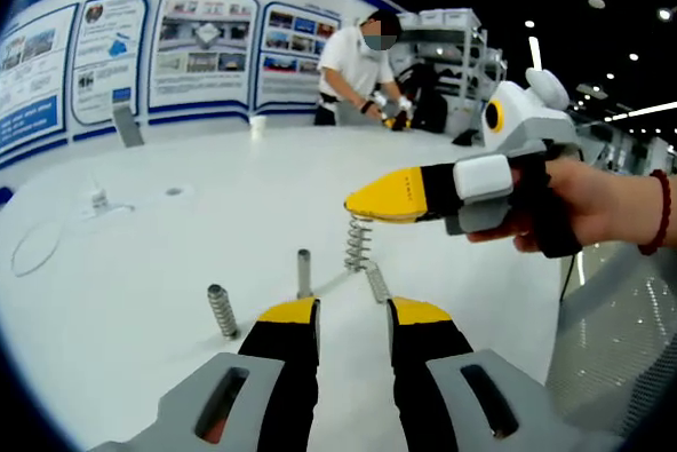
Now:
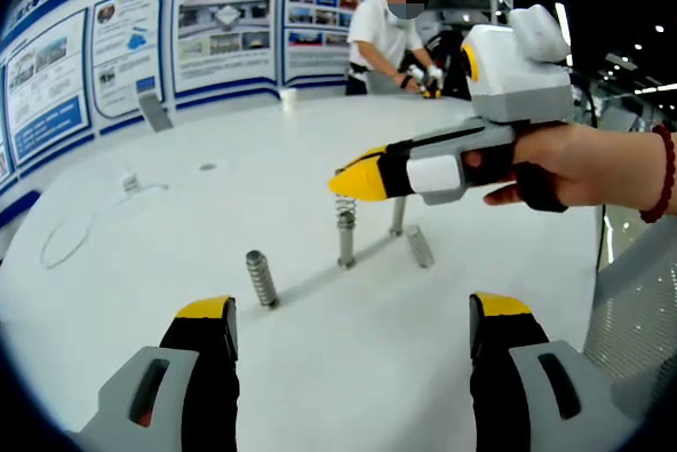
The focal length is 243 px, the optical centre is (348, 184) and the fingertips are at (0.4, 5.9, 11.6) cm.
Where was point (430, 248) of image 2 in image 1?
[386, 285]
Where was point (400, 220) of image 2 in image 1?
[358, 257]
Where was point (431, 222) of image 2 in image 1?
[386, 259]
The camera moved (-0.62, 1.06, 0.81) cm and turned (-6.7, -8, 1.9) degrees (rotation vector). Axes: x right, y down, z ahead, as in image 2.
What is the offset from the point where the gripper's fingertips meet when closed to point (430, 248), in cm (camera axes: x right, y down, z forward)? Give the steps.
Match in image 1: (386, 285)
Lens distortion: small
Without the rotation = (386, 285) rotated by (6.7, 8, -1.9) degrees = (422, 254)
Parallax in x = 422 - 430 = -8 px, too small to triangulate
Estimated depth: about 24.6 cm
Right of the camera: about 8.9 cm
Down from the camera: about 6.9 cm
From the fingertips = (right, down, depth) - fingertips = (8.9, 6.9, 24.6) - (0.4, 5.9, 11.6) = (8.5, 1.0, 13.0) cm
Between the fingers? no
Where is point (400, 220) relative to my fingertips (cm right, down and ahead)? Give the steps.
Match in image 1: (358, 257)
Lens distortion: small
Without the rotation = (358, 257) rotated by (6.7, 8, -1.9) degrees = (394, 227)
Parallax in y = 227 - 220 = 7 px, too small to triangulate
Estimated depth: about 25.8 cm
Right of the camera: about 5.7 cm
Down from the camera: about 3.9 cm
From the fingertips = (right, down, depth) - fingertips = (5.7, 3.9, 25.8) - (0.4, 5.9, 11.6) = (5.3, -2.0, 14.2) cm
Between the fingers? no
